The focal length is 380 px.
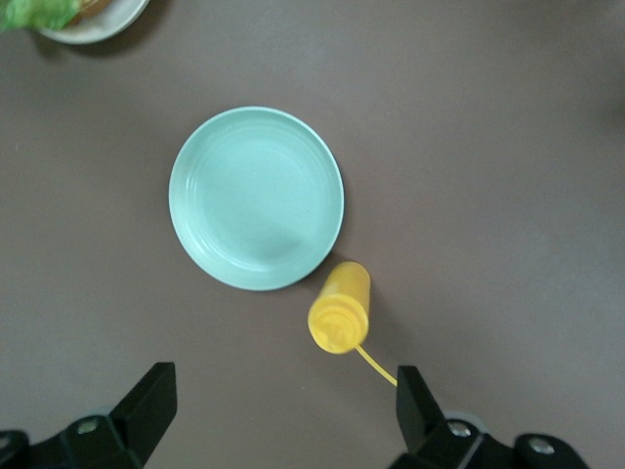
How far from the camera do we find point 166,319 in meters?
0.480

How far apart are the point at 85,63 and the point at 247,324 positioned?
37.0 centimetres

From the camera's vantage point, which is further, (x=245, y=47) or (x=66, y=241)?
(x=66, y=241)

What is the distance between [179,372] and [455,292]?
1.176 feet

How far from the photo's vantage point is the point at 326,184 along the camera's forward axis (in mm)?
408

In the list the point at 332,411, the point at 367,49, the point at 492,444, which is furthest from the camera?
the point at 332,411

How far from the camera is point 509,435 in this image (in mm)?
427

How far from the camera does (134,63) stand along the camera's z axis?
1.435 feet

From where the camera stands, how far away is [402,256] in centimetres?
41.9

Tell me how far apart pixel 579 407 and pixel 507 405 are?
0.244 ft

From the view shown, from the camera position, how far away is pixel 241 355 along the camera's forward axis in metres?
0.470

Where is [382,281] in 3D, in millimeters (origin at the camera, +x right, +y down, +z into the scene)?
(76, 52, 427)

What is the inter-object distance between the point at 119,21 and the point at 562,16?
0.460 m

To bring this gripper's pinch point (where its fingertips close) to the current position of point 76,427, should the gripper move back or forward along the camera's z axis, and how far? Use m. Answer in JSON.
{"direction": "back", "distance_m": 0.060}

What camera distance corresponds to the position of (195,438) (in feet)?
1.638

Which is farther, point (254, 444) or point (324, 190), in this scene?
point (254, 444)

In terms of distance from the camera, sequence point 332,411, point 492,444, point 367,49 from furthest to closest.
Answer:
point 332,411 → point 367,49 → point 492,444

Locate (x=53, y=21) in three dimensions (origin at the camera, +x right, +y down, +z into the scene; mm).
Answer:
(-292, -240, 419)

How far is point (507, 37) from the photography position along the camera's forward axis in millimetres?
371

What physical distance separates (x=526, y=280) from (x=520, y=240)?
0.144ft

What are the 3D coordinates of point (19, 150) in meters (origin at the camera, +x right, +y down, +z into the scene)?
(-0.378, -0.109, 0.479)

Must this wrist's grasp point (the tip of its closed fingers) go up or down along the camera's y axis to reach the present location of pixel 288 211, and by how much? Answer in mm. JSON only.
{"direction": "up", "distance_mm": 87}

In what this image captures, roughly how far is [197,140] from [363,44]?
20.5 centimetres

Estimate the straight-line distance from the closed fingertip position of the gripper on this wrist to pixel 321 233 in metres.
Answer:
0.260

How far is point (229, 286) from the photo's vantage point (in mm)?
459

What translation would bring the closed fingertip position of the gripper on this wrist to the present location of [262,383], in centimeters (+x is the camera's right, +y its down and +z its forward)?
(-5.5, 12.5, 30.7)

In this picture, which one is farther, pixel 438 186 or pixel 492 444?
pixel 438 186
